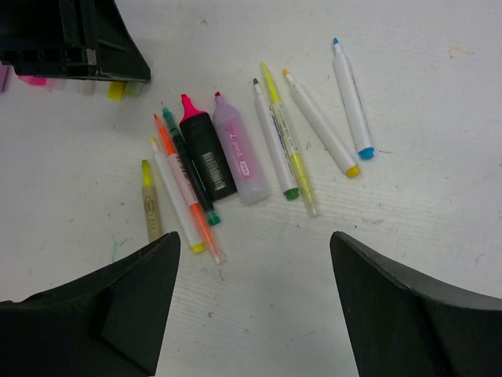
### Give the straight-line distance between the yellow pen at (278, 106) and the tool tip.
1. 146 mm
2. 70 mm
1.

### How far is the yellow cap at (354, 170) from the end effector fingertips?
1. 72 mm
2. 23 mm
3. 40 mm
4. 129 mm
4.

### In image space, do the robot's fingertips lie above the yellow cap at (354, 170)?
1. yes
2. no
2.

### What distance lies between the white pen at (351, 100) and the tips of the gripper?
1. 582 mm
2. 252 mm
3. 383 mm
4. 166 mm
4.

